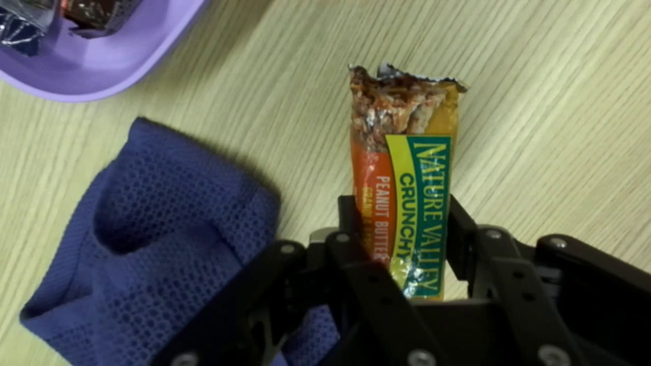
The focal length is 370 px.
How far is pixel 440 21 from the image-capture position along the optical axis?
0.635ft

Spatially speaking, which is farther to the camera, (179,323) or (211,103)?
(211,103)

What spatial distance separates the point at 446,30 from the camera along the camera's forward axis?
195 mm

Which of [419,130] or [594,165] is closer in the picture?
[419,130]

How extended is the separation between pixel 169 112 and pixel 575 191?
0.240 m

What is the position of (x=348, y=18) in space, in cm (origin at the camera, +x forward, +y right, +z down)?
(19.6, 1.1, -8.7)

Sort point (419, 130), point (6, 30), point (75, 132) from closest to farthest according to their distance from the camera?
point (419, 130)
point (6, 30)
point (75, 132)

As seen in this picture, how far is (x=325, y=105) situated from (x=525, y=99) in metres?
0.108

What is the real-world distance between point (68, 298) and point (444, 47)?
271 millimetres

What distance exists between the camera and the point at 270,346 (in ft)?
0.341

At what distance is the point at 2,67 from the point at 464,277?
0.758 feet

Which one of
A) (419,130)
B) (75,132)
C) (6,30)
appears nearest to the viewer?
(419,130)

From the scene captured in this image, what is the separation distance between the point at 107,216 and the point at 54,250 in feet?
0.226

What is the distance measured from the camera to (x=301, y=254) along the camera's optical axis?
0.391 ft

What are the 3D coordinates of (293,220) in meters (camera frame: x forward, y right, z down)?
(0.231, -0.022, 0.023)

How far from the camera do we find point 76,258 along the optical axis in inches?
9.36

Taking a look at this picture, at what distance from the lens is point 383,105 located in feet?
0.462

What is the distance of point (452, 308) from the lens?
0.097 meters

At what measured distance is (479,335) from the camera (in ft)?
0.286

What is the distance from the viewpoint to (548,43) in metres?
0.193

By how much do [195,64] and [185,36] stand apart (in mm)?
16

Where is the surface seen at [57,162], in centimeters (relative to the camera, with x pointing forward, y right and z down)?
(23.2, -16.8, -1.3)

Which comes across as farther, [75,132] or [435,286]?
[75,132]
